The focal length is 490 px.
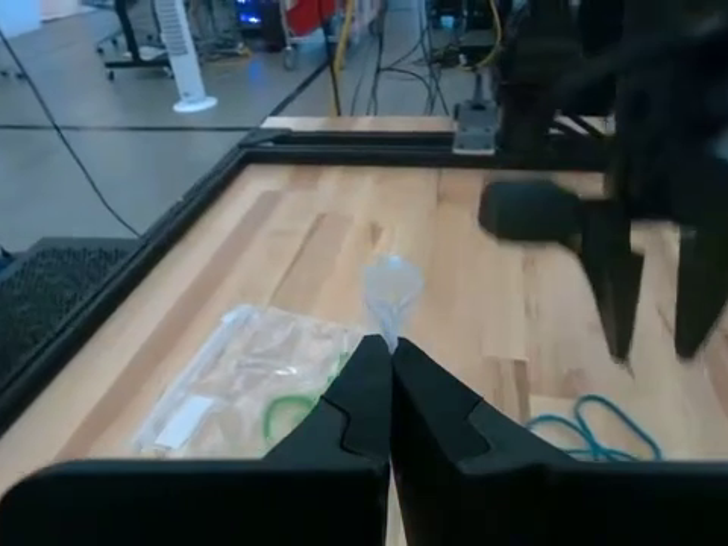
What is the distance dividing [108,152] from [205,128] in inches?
23.47

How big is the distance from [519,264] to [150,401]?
0.34 meters

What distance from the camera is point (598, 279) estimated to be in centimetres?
26.8

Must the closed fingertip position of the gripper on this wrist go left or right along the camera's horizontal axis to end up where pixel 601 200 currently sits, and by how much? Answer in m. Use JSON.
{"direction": "right", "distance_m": 0.117}

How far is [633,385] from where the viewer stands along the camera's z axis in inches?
13.52

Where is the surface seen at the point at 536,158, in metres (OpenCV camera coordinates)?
(0.209, -0.140, 0.609)

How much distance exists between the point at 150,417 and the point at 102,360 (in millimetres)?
88

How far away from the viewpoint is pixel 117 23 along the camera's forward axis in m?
4.57

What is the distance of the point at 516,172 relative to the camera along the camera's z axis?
2.010 feet

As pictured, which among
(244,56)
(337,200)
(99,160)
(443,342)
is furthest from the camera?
(244,56)

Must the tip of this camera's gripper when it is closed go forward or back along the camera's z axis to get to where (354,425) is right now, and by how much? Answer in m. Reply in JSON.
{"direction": "back", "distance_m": 0.044}

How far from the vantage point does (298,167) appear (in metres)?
0.67

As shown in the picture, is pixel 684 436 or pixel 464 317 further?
pixel 464 317

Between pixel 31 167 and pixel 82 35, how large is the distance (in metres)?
3.24

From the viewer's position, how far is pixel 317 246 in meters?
0.51

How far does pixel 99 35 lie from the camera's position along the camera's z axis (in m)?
4.97

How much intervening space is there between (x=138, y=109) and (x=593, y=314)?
3757 mm

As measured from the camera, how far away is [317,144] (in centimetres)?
69.8

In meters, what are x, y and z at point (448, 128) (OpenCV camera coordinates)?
(0.120, -0.208, 0.711)

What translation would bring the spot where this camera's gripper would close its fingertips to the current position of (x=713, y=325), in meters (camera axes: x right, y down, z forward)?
(0.185, 0.008, 0.163)

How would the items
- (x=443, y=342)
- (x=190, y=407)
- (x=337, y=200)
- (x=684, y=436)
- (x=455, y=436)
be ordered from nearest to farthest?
(x=455, y=436)
(x=684, y=436)
(x=190, y=407)
(x=443, y=342)
(x=337, y=200)

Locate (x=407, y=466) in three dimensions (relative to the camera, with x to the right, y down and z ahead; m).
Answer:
(0.007, 0.032, 0.081)

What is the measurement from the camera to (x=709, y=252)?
0.26m

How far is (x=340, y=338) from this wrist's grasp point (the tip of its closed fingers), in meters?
0.29

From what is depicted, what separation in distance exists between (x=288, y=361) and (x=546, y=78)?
0.41 meters

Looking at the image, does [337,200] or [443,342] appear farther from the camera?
[337,200]
